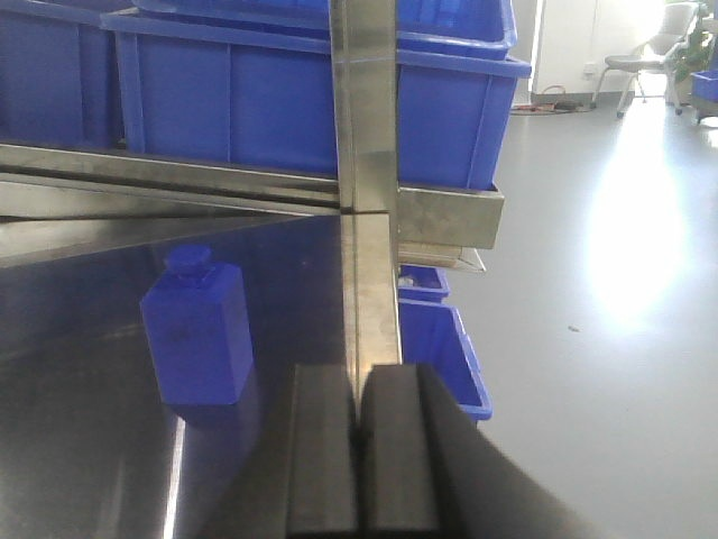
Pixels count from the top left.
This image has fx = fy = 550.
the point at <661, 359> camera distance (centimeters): 158.1
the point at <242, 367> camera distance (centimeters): 33.2
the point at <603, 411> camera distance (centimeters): 140.2
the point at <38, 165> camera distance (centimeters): 63.5
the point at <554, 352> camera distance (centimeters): 163.7
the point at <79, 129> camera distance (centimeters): 69.5
